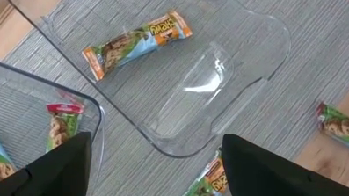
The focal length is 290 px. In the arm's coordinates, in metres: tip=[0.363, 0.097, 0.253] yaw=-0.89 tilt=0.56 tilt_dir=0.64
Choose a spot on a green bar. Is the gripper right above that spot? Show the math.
Green bar: at (138, 42)
Spot straight below the gripper: (140, 157)
Offset right in the image ≈ -0.002 m
Offset up in the image ≈ 0.137 m
Image right, in the arm's axes = (cos(yaw), sin(yaw)) = (cos(-0.89), sin(-0.89)) = (0.629, -0.777)
Image up, in the arm's axes = (-sin(yaw), cos(yaw)) = (0.777, 0.629)
Move = offset right × image right + offset up × image up = -0.002 × (0.629, -0.777) + 0.137 × (0.777, 0.629) = (0.105, 0.088) m
Target = tip + move = (0.363, 0.097) + (0.105, 0.088) = (0.468, 0.185) m
Length of the move = √(0.105² + 0.088²) = 0.137 m
Lined up (within 0.02 m)? 0.137 ≥ 0.02, so no
